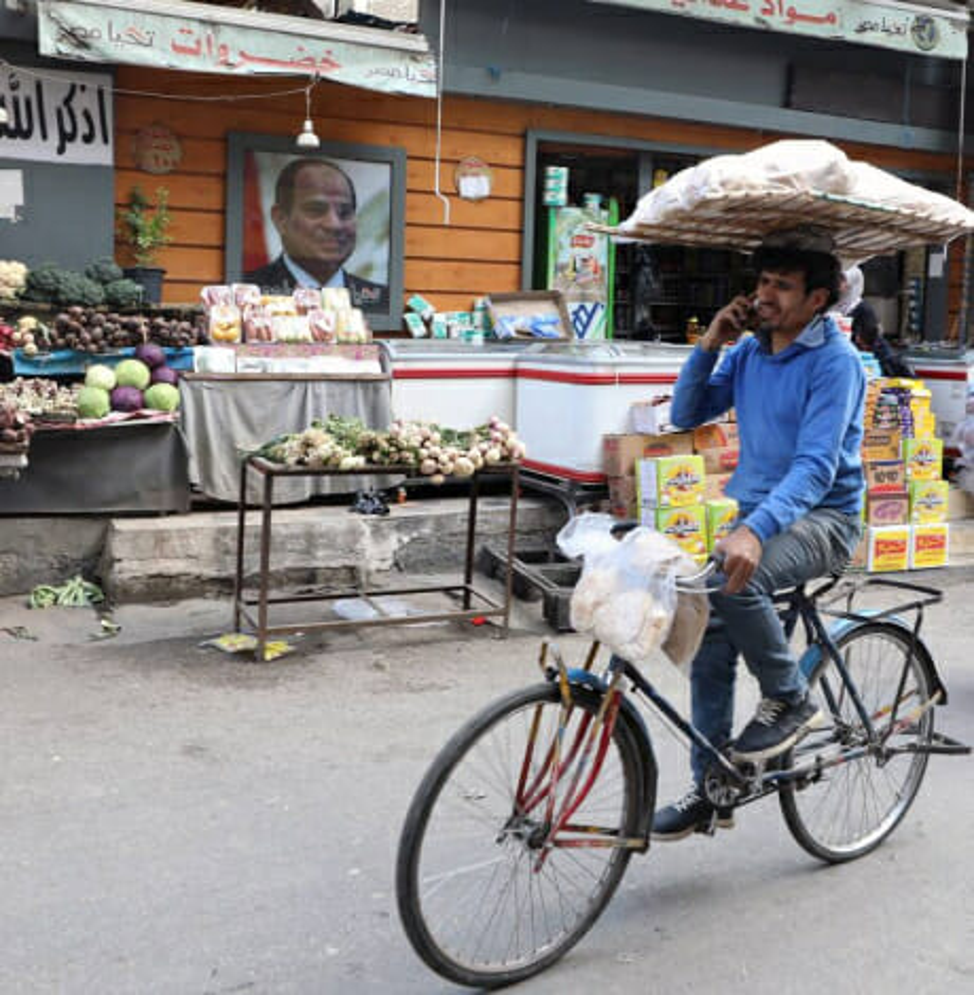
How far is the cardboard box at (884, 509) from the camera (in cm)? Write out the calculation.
Edges: (865, 509), (908, 509)
Actual span: about 30.2 cm
Span in pixels = 908 - 865 = 43 px
Focal length: about 1200 px
Distance = focal length * actual span / span in pixels = 1200 * 30.2 / 43 = 842.8 cm
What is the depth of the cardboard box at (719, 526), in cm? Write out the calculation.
Edges: (710, 499), (710, 552)
Actual span: about 33.2 cm
Span in pixels = 552 - 499 = 53 px
Distance = focal length * actual span / span in pixels = 1200 * 33.2 / 53 = 751.7 cm
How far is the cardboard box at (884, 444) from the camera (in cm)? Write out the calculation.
Edges: (862, 445), (900, 445)
Actual span: about 26.6 cm
Span in pixels = 900 - 862 = 38 px
Distance = focal length * actual span / span in pixels = 1200 * 26.6 / 38 = 840.0 cm
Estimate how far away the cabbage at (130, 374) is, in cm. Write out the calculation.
Edges: (114, 373), (150, 373)
Actual span: about 22.5 cm
Span in pixels = 150 - 114 = 36 px
Distance = focal length * actual span / span in pixels = 1200 * 22.5 / 36 = 750.0 cm
